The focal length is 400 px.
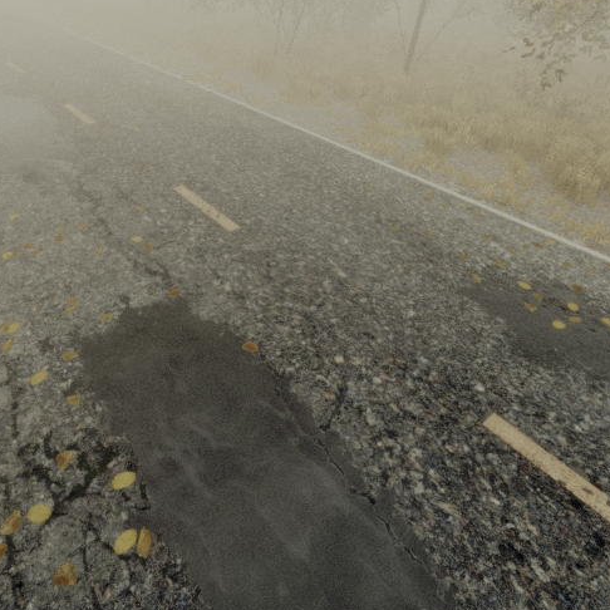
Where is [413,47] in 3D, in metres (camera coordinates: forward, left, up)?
(12.70, -3.42, 8.26)

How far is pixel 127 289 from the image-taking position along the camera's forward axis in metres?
4.14

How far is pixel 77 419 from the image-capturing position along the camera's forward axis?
10.0ft

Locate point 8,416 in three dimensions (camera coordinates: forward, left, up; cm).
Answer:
(304, 235, -87)

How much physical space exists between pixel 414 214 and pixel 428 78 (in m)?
8.94

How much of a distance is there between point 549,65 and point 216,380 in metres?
9.10

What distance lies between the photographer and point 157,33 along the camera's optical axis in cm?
1502

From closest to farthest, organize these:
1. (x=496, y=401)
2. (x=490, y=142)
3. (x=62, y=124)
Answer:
1. (x=496, y=401)
2. (x=62, y=124)
3. (x=490, y=142)

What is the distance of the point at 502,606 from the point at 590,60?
21.0 metres

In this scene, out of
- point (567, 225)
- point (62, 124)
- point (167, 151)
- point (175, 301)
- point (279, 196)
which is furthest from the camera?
point (62, 124)

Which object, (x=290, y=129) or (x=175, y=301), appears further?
(x=290, y=129)

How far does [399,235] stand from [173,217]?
119 inches

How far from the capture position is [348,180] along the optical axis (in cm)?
661

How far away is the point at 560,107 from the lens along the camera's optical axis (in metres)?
10.2

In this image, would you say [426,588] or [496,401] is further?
[496,401]

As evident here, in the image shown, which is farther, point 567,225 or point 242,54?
point 242,54

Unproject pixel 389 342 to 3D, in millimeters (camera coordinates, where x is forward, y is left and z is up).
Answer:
(3905, -784, -338)

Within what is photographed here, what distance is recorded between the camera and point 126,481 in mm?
2756

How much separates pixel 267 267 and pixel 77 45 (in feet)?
48.2

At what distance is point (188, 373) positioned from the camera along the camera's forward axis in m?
3.44

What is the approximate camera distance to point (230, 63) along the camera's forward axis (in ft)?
43.5

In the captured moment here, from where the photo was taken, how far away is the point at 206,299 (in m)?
4.12

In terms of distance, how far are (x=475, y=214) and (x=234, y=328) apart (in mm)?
4191
